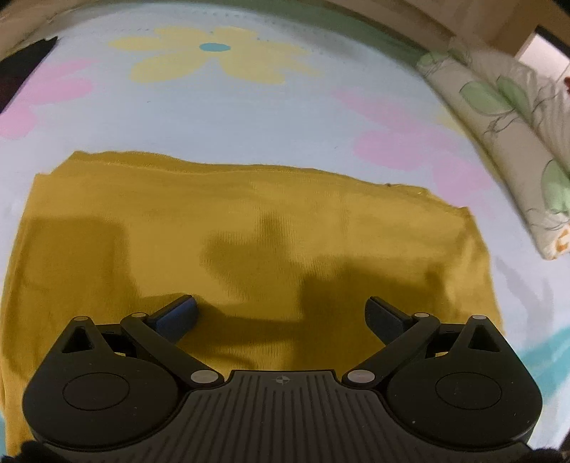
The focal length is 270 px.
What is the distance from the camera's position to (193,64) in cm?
26.4

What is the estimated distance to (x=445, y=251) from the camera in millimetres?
210

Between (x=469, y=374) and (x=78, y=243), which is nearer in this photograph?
(x=469, y=374)

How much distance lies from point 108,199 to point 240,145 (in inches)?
4.52

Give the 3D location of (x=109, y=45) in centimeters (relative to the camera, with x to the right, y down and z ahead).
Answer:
(-26.2, -29.9, 25.3)

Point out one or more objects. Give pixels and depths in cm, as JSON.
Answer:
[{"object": "flowered bed sheet", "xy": [228, 118], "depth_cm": 22.6}, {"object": "mustard-yellow garment", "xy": [249, 235], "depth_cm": 16.7}]

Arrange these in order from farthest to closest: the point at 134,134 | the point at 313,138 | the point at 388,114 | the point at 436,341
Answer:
the point at 388,114
the point at 313,138
the point at 134,134
the point at 436,341

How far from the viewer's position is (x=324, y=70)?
344 mm

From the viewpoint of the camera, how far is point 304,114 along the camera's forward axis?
0.261m

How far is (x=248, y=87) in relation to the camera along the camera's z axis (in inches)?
10.33

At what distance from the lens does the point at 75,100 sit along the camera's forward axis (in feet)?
0.614

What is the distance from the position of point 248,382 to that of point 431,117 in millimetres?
505

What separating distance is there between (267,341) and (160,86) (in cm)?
26.7

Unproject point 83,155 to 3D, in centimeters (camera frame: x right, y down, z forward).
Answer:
(-15.9, -7.0, 16.0)

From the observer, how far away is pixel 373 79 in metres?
0.391

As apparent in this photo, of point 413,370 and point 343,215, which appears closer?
point 413,370

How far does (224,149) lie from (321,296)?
137mm

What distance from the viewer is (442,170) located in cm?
29.9
